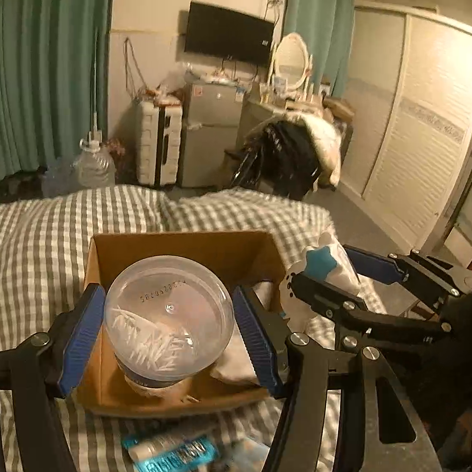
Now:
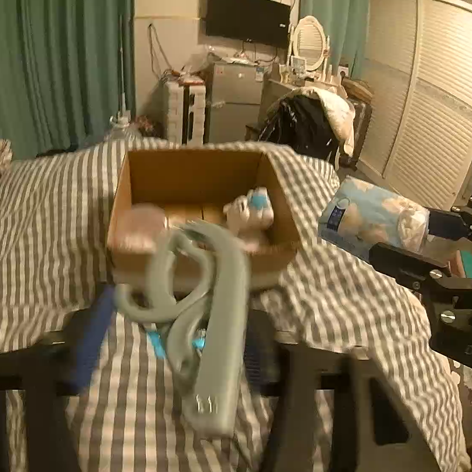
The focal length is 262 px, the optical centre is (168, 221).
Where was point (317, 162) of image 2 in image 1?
[313, 211]
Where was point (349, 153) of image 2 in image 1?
[335, 183]
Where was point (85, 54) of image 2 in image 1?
[57, 70]
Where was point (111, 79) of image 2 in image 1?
[83, 97]
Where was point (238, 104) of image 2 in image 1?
[216, 126]
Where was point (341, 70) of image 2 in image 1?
[322, 89]
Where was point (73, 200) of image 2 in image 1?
[31, 289]
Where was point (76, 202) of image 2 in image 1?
[35, 292]
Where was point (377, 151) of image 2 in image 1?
[357, 171]
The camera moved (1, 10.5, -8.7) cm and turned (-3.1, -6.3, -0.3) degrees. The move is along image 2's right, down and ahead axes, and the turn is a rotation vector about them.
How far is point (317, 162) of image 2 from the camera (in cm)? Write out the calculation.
Same point in image 1: (313, 211)
Lens distortion: too large to triangulate
Depth ≈ 61.2 cm
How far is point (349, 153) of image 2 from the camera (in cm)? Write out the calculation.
Same point in image 1: (335, 183)
Lens distortion: too large to triangulate
Depth ≈ 104.9 cm
